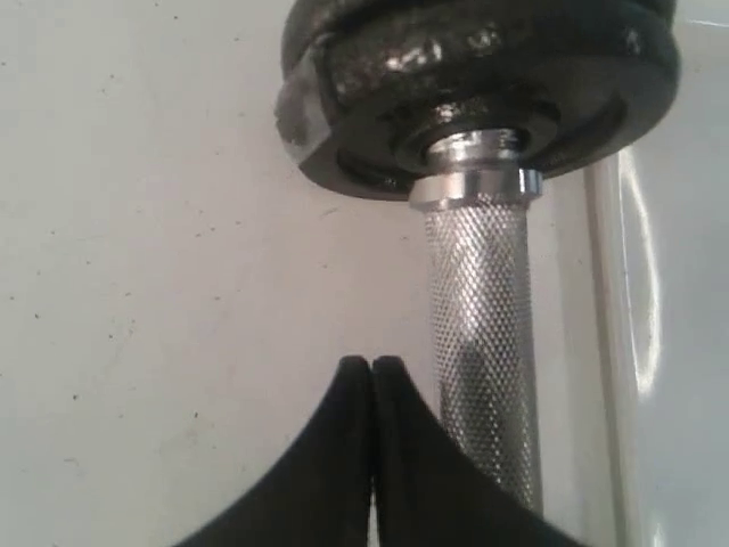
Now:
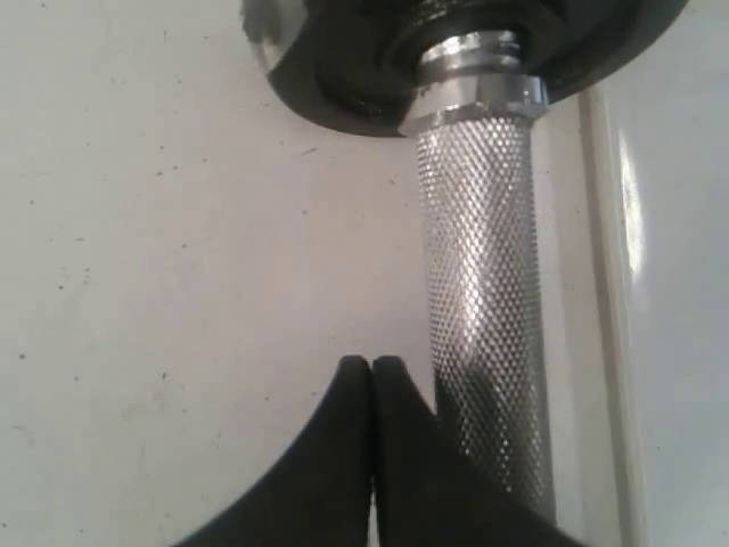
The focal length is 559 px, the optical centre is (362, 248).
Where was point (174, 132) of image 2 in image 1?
[212, 198]
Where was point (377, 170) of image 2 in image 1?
[392, 228]
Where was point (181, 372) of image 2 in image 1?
[211, 412]
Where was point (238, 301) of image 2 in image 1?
[263, 348]
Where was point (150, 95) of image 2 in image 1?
[192, 165]
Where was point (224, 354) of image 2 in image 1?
[250, 397]
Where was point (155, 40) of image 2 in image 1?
[198, 117]
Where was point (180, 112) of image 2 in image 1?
[217, 179]
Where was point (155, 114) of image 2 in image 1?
[196, 182]
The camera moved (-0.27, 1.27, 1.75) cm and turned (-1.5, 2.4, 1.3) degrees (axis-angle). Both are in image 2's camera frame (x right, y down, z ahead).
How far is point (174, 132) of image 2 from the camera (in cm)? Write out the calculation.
Same point in image 1: (212, 198)
Lens distortion: small
Without the rotation = (212, 198) rotated by (1.5, -2.4, -1.3) degrees = (185, 186)
Shift in y = 186 - 132 = 54 px
Pixels from centre = 186 - 248 = -62 px
Depth = (focal length · move down - pixels from centre · move ahead) / shift = (559 · 1.27 - (-62) · 1.75) / 54 = (709.93 - (-108.5)) / 54 = 818.43 / 54 = 15.2 cm
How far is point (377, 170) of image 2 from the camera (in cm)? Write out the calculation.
Same point in image 1: (392, 228)
Lens distortion: small
Without the rotation = (392, 228) rotated by (1.5, -2.4, -1.3) degrees = (368, 213)
Shift in y = 213 - 170 = 43 px
Pixels from centre = 213 - 248 = -35 px
Depth = (focal length · move down - pixels from centre · move ahead) / shift = (559 · 1.27 - (-35) · 1.75) / 43 = (709.93 - (-61.25)) / 43 = 771.18 / 43 = 17.9 cm
